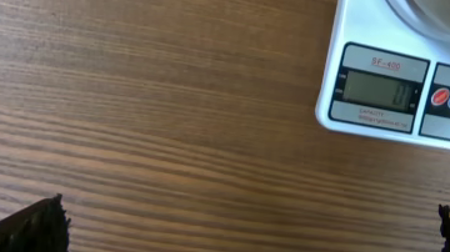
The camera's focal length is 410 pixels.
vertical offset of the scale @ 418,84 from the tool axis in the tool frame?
down by 5.8 centimetres

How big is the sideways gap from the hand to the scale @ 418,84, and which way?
right by 11.0 centimetres

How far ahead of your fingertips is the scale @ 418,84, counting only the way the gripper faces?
approx. 19.0 centimetres

